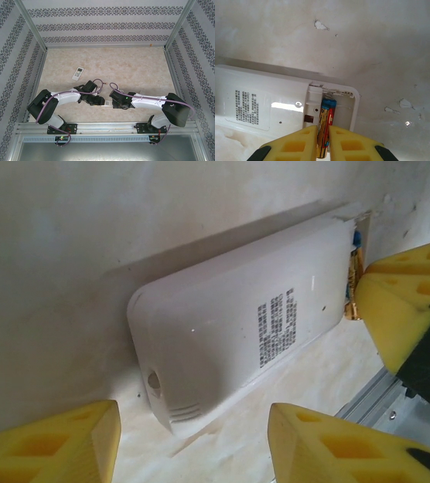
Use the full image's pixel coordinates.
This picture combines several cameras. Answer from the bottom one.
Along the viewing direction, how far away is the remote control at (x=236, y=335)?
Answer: 9.7 centimetres
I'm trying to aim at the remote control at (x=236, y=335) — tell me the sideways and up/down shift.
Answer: right by 1.3 centimetres / up by 2.1 centimetres
